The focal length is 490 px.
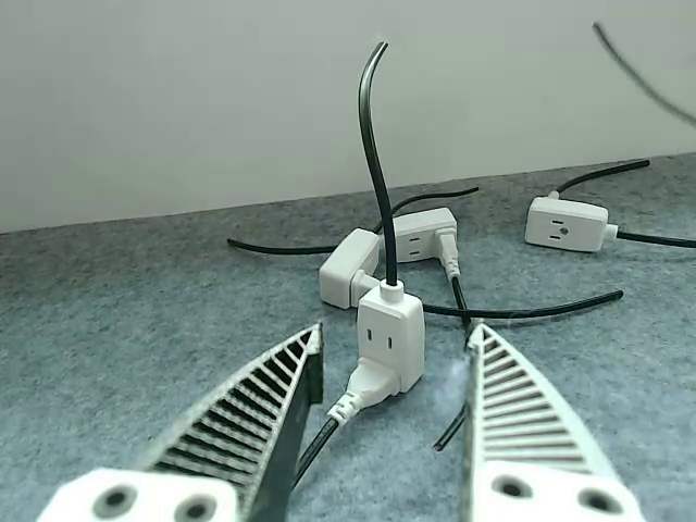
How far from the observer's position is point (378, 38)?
386 millimetres

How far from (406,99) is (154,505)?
0.39 m

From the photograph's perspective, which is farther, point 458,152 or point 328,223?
point 458,152

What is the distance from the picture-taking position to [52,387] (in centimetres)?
26.8

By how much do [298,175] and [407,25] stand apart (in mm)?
153

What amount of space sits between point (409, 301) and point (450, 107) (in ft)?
0.82

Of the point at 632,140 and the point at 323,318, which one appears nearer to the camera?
the point at 323,318

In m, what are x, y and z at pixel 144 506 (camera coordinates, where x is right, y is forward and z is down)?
(-0.029, 0.070, 0.035)

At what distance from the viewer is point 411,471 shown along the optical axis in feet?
0.70

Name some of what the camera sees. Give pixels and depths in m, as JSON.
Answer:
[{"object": "pale wall", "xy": [218, 99], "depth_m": 0.403}]

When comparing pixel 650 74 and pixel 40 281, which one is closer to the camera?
pixel 40 281

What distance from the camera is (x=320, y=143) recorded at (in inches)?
16.96

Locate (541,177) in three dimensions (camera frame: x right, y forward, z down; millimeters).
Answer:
(166, 427, -73)

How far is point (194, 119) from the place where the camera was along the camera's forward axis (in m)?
0.41

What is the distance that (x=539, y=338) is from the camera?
27.0 cm

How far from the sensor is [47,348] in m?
0.29

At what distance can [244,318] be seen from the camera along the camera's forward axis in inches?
11.92

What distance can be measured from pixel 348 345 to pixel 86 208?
30.8 cm
